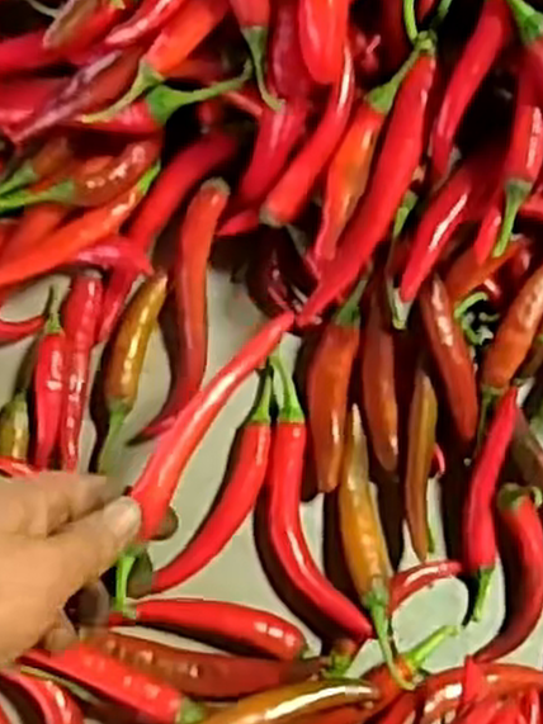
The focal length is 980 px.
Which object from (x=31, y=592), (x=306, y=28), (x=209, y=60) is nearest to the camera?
(x=31, y=592)

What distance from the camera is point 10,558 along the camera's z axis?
33.4 centimetres

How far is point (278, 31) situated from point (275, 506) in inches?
8.38

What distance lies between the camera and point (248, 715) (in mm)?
421

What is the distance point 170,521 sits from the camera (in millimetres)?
407

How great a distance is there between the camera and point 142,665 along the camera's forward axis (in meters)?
0.439

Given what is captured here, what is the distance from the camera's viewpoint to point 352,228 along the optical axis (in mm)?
445

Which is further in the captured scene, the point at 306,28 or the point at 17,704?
the point at 17,704

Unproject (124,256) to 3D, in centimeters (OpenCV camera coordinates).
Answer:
(-6.8, -4.9, 46.5)

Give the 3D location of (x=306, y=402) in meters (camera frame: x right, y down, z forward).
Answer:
(0.017, 0.020, 0.471)

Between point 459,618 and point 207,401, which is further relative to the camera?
point 459,618

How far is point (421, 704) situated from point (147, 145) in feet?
0.944

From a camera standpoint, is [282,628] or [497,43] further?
[282,628]

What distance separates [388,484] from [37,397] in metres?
0.171

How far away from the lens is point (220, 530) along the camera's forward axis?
1.532ft

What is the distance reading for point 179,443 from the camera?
0.397m

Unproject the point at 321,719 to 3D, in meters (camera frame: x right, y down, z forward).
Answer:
(0.023, 0.161, 0.437)

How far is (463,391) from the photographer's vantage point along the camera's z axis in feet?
1.502

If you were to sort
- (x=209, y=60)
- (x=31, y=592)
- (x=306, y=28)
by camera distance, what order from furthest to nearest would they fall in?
1. (x=209, y=60)
2. (x=306, y=28)
3. (x=31, y=592)

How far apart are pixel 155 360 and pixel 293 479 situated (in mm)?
94

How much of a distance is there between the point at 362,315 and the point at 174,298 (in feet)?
0.297

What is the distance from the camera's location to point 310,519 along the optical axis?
1.543ft

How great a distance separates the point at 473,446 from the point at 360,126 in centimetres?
15.7
